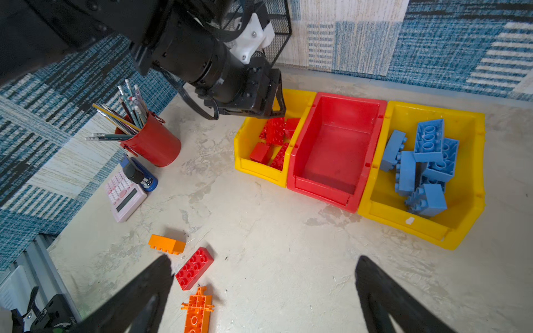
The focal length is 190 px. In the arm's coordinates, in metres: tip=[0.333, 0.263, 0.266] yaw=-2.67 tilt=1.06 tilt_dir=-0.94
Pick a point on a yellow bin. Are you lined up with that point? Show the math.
Yellow bin: pixel (445, 229)
Going straight down, the gripper lands at: (307, 287)
Gap right in the image ≈ 0.190 m
Gap up in the image ≈ 0.059 m
Image right, in the arm's axes = (cos(yaw), sin(yaw)) = (cos(-2.67), sin(-2.67)) = (-0.891, -0.454)
Image up, in the arm's axes = (-sin(yaw), cos(yaw)) = (0.454, -0.891)
Move = gap right × image right + gap up × image up = 0.190 × (-0.891, -0.454) + 0.059 × (0.454, -0.891) = (-0.143, -0.139) m
New position = tip + move = (0.333, 0.263) + (-0.143, -0.139) = (0.190, 0.124) m
Distance to move = √((-0.143)² + (-0.139)²) = 0.199 m
Lined up (within 0.02 m)? 0.199 ≥ 0.02, so no
